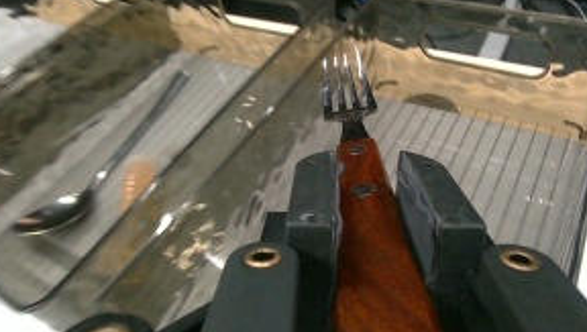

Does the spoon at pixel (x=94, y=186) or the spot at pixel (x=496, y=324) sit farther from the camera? The spoon at pixel (x=94, y=186).
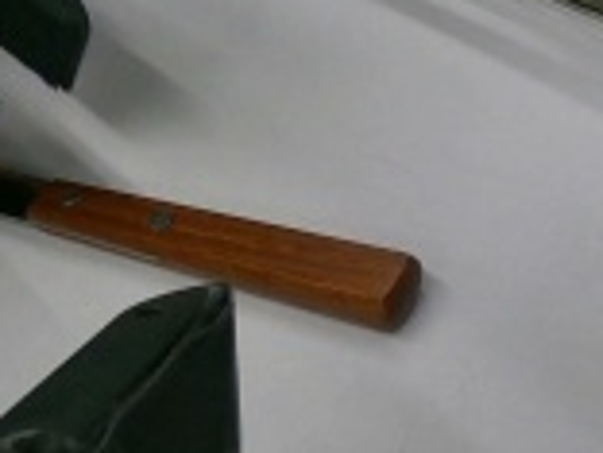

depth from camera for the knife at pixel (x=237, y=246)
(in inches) Approximately 7 inches.
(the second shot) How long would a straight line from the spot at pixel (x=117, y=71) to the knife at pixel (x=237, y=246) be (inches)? Approximately 4 inches.
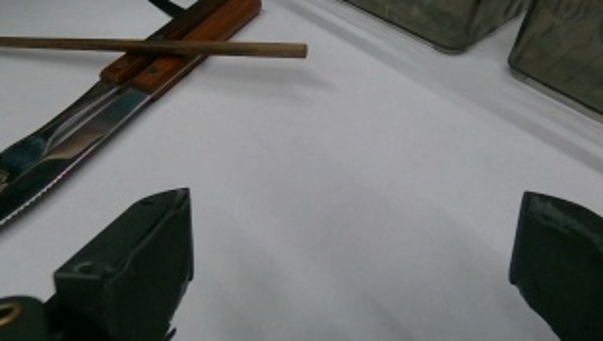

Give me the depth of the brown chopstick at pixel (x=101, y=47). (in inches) Approximately 9 inches.
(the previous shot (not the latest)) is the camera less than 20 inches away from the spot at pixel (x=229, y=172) Yep.
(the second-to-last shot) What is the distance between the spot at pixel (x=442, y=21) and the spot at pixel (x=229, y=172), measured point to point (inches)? Approximately 3 inches.
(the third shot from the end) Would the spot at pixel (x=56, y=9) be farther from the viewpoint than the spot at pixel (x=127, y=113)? Yep.
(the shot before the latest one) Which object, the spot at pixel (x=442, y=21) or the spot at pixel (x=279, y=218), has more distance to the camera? The spot at pixel (x=442, y=21).
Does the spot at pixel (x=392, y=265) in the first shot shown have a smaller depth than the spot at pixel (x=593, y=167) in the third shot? Yep.
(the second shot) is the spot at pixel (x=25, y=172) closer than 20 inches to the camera Yep.
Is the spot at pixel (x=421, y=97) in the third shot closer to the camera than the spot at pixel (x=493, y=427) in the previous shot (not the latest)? Nope.
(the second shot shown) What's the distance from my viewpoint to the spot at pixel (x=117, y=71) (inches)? Approximately 10 inches.
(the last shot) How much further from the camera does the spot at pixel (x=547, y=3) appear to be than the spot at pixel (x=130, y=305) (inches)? Approximately 4 inches.
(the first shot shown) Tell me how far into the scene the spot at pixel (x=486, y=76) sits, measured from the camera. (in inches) Approximately 12 inches.
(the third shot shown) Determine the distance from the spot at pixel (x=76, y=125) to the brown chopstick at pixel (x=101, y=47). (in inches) Approximately 2 inches.
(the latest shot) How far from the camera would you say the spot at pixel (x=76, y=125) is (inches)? Approximately 7 inches.
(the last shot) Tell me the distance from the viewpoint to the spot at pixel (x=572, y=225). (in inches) Approximately 3 inches.
